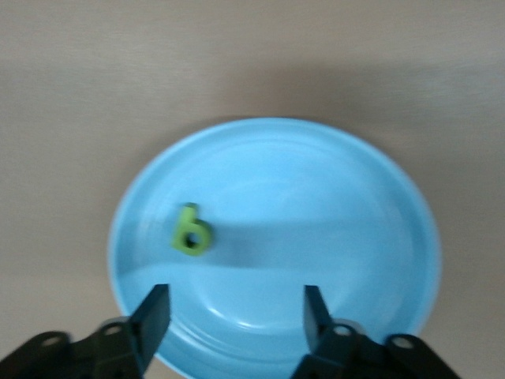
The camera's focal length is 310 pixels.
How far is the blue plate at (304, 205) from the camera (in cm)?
18.8
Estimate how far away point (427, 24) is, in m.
0.17
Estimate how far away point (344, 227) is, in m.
0.20
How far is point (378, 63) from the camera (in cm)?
17.2
